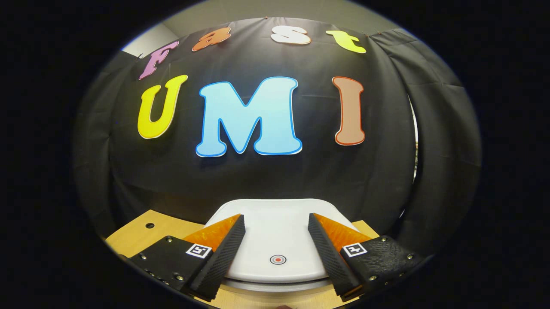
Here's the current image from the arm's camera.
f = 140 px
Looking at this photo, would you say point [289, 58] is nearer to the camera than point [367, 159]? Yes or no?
Yes.
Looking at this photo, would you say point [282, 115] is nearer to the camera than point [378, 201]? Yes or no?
Yes.
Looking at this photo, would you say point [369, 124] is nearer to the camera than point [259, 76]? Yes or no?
No.
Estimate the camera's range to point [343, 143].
Maybe 0.445 metres.
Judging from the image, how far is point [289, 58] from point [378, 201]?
Looks like 0.804 metres.
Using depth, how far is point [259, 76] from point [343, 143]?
My estimate is 0.399 metres.
